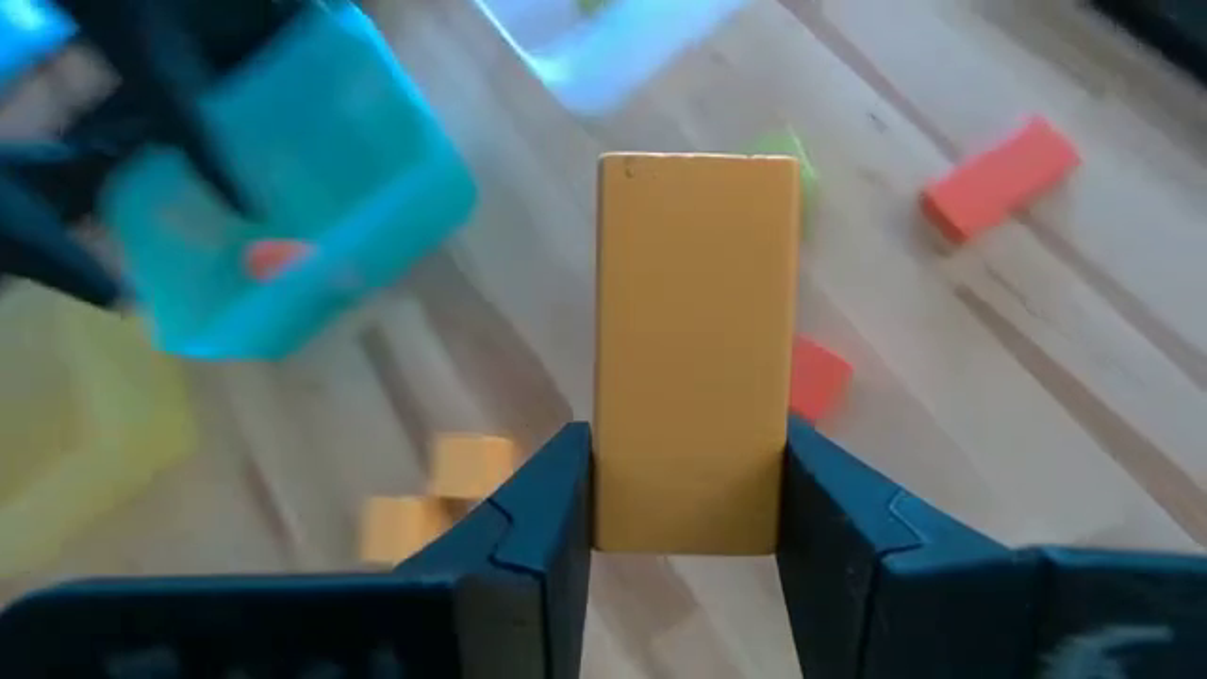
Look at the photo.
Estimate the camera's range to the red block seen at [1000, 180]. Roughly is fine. Measured from the camera, the red block seen at [1000, 180] is 27 cm away.
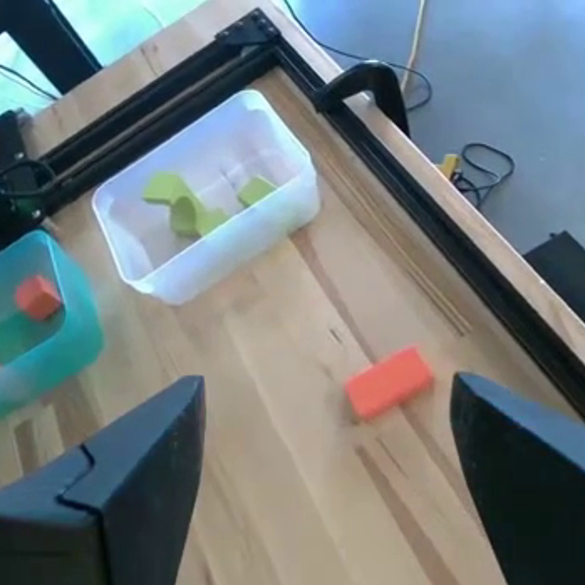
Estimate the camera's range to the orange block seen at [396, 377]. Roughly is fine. Measured from the camera, the orange block seen at [396, 377] is 40 cm away.
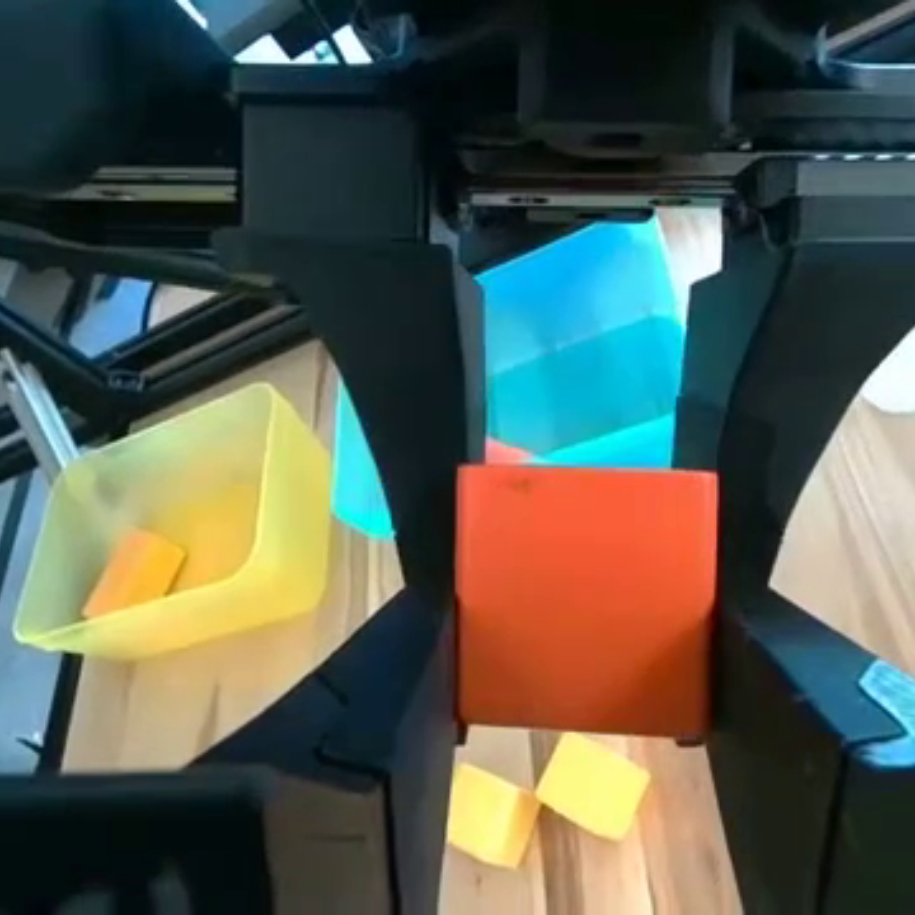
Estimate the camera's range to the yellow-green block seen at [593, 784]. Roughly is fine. Measured from the camera, the yellow-green block seen at [593, 784] is 32 cm away.
